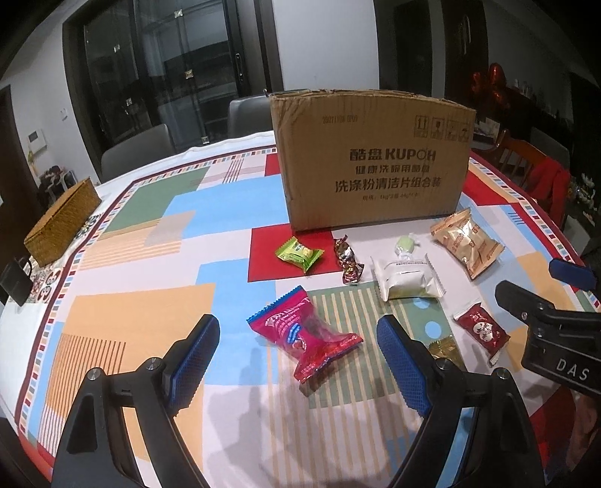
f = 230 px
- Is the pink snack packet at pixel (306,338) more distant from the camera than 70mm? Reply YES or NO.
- YES
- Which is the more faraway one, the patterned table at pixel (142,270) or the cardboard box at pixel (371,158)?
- The patterned table is further away.
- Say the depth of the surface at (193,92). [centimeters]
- 112.2cm.
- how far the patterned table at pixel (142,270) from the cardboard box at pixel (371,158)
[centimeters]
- Somewhere around 30.8cm.
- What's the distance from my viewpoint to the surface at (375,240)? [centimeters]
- Looks like 25.4cm.
